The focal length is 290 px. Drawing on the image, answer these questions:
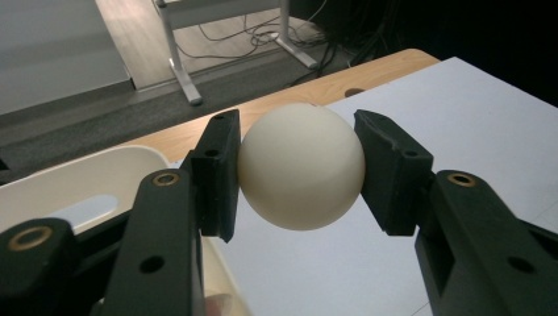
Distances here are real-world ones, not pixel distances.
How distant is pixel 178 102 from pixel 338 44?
120.3cm

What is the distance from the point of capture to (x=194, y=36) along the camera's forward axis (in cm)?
220.8

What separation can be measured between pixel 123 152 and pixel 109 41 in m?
1.558

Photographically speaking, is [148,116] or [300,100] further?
[148,116]

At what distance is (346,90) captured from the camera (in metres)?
0.555

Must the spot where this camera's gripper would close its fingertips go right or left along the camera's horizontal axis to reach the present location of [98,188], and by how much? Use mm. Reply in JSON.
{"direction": "left", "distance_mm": 144}

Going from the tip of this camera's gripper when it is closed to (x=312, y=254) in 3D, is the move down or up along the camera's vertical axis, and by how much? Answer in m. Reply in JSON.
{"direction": "down", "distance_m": 0.108}

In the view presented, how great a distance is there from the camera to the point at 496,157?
1.339ft

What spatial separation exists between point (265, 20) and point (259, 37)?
349 millimetres

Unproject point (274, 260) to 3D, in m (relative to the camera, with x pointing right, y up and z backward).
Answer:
(-0.005, -0.107, -0.300)

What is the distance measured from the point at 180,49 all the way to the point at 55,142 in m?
0.973

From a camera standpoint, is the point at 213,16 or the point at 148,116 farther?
the point at 213,16

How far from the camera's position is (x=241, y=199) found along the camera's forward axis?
352 mm

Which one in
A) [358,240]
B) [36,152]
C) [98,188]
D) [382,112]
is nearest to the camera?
[98,188]

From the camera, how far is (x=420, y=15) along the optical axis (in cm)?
146.7

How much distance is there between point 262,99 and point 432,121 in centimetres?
29.2

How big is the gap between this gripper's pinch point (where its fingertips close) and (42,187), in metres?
0.193

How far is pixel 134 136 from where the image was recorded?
1416mm

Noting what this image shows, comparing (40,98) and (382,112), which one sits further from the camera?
(40,98)

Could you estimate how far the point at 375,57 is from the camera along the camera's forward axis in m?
1.630

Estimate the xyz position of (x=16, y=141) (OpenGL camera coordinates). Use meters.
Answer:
(-1.278, 0.081, -1.380)

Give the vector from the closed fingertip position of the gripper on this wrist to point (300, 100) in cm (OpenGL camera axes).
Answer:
(3.6, 10.2, -42.4)

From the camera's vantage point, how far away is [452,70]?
573mm

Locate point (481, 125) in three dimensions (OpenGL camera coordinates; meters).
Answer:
(0.326, 0.052, -0.456)

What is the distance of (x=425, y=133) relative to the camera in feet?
1.443

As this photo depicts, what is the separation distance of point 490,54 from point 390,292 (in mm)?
1339

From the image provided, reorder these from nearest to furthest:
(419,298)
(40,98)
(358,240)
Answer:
(419,298) < (358,240) < (40,98)
